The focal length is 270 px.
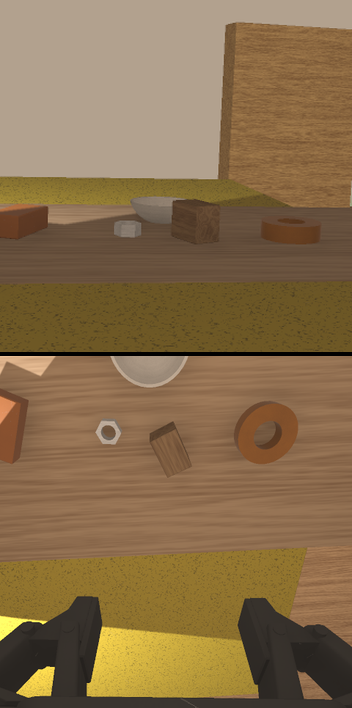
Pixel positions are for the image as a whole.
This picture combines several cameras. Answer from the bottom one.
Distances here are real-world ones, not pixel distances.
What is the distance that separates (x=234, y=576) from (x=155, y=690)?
1.290ft

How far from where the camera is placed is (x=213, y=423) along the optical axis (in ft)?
1.082

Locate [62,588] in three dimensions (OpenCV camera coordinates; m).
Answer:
(-0.195, 0.098, 0.459)

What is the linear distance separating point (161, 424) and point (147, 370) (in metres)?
0.058

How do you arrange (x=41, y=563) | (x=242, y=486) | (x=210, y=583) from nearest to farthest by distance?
(x=242, y=486) → (x=41, y=563) → (x=210, y=583)

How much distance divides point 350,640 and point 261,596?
1.749m

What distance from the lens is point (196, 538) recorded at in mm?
421

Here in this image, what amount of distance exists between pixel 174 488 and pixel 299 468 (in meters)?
0.165

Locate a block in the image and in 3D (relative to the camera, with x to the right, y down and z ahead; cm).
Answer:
(169,449), at (-0.7, -9.1, 30.2)

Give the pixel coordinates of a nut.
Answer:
(103,437)

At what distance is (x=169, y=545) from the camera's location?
0.423 metres

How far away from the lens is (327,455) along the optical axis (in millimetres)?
365

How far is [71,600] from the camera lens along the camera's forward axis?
47.5 centimetres

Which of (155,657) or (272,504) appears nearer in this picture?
(272,504)

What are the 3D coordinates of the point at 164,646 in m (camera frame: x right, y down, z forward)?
(-0.024, 0.235, 0.566)

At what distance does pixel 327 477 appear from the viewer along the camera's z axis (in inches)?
15.05

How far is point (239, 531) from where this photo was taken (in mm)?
420

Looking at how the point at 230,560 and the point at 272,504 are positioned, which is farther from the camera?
the point at 230,560

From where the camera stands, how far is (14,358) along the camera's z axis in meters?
0.275
